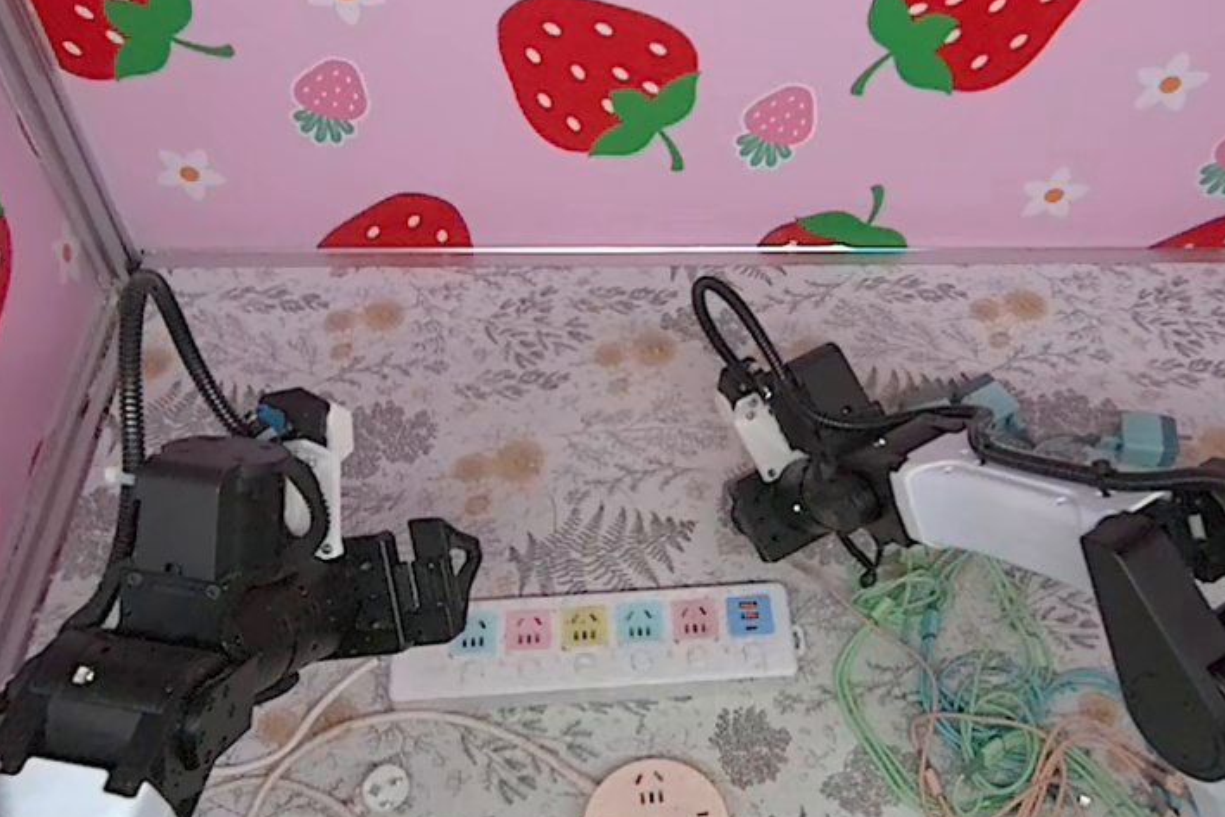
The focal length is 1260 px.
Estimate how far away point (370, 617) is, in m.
0.67
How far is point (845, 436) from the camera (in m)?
0.84
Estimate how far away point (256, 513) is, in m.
0.58
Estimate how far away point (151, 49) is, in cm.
109.2
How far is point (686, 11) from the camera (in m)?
1.08
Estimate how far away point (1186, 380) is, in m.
1.15
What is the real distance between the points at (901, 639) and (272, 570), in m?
0.54
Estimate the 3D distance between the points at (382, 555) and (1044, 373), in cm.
70.6
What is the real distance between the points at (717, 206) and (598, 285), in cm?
14.2
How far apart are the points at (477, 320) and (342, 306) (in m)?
0.13
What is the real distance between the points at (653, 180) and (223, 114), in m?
0.40
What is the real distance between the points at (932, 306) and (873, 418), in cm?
39.6
